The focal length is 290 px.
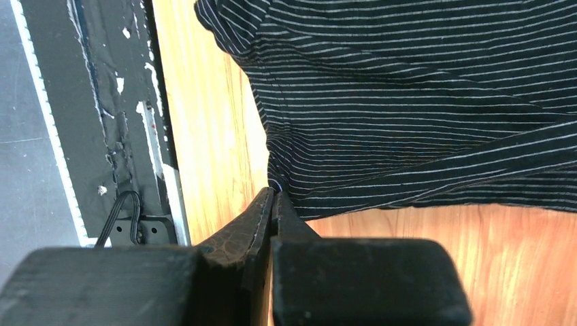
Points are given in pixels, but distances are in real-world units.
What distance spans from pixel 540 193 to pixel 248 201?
217 millimetres

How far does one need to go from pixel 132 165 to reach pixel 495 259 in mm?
322

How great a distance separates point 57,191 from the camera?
0.301m

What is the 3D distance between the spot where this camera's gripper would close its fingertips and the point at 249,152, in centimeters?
10.4

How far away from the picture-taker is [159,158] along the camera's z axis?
0.268 m

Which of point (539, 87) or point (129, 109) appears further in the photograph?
point (129, 109)

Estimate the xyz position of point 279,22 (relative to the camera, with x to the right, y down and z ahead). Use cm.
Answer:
(-0.4, -9.4, 19.7)

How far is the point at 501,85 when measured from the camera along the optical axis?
18.7 cm

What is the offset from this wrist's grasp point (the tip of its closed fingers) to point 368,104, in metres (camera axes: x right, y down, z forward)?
(0.063, -0.057, 0.051)

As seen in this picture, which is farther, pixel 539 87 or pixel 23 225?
pixel 23 225

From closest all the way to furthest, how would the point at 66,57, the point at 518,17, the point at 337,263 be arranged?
the point at 337,263 → the point at 518,17 → the point at 66,57

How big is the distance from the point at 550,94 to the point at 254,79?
0.192 metres

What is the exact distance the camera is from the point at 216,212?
0.269 m

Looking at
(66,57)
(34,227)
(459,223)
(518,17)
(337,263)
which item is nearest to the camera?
(337,263)

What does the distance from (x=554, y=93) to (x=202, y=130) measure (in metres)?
0.251

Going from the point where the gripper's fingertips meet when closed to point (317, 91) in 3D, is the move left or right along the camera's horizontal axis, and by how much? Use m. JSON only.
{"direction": "right", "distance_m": 0.028}

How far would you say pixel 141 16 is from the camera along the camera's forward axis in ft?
0.777

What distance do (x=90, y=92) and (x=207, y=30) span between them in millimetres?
127

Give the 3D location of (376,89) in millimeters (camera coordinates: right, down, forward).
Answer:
(62, -49, 198)

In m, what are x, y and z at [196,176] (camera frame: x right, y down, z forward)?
(-0.081, 0.013, 0.263)

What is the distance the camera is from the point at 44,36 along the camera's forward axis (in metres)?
0.256

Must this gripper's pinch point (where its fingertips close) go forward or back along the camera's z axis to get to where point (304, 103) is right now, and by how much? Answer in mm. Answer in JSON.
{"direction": "forward", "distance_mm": 57}

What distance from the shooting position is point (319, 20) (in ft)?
0.637

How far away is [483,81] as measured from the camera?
7.39 inches

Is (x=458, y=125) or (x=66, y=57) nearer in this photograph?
(x=458, y=125)

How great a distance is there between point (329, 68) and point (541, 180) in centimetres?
16.2

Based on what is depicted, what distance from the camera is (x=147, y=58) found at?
245 millimetres
